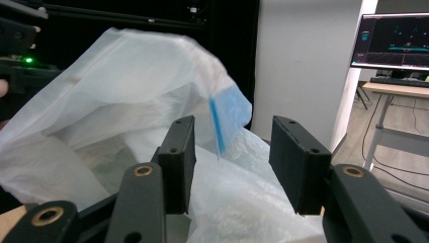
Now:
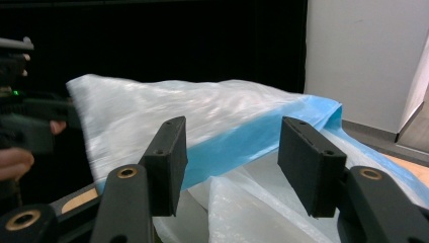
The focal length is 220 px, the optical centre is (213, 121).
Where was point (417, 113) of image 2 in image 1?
[342, 143]
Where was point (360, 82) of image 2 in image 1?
[299, 113]
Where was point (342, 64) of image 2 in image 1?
[284, 96]
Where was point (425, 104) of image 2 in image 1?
[347, 136]
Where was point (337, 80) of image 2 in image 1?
[280, 110]
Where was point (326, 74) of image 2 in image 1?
[271, 104]
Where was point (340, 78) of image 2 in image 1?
[283, 109]
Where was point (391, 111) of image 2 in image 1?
[322, 140]
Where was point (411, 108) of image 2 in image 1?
[337, 138]
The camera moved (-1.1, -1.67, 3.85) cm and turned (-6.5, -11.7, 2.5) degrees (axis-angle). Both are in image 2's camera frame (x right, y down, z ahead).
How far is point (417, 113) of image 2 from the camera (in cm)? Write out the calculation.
In image 1: (342, 143)
Lens distortion: small
With the camera's turn undone = (342, 143) rotated by (6.5, 11.7, -2.5) degrees = (411, 112)
Disparity in x = 411 - 417 = -6 px, too small to triangulate
Depth ≈ 188.3 cm
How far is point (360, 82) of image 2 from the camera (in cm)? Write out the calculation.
In image 1: (299, 113)
Lens distortion: small
With the camera's turn undone = (299, 113) rotated by (6.5, 11.7, -2.5) degrees = (357, 80)
Disparity in x = 357 - 360 = -3 px, too small to triangulate
Depth ≈ 161.5 cm
